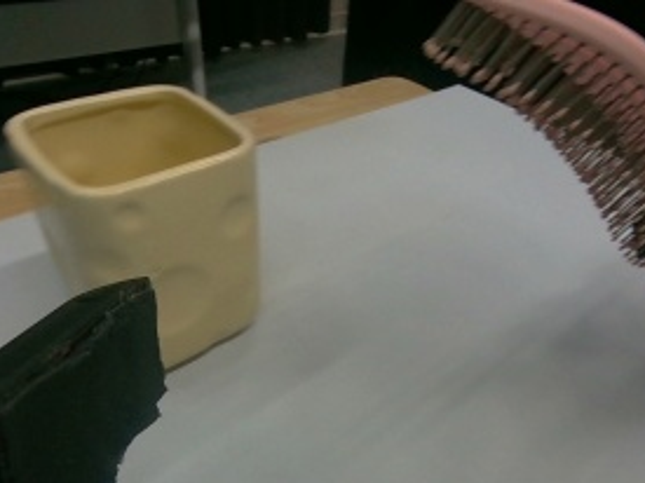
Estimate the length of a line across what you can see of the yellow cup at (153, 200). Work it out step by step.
Actual size ≈ 13.0 cm
Edge pixels: (112, 93), (210, 346)
Apparent size = √((210 - 112)² + (346 - 93)²) = 271 px
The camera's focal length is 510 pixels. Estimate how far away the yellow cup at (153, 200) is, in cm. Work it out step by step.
Distance from the camera = focal length · actual size / apparent size = 510 · 13.0 / 271 = 24.5 cm
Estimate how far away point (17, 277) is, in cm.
29.2
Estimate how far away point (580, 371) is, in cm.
28.9
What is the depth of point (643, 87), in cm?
13.5
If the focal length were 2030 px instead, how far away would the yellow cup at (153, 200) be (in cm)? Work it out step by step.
Distance from the camera = focal length · actual size / apparent size = 2030 · 13.0 / 271 = 97.4 cm
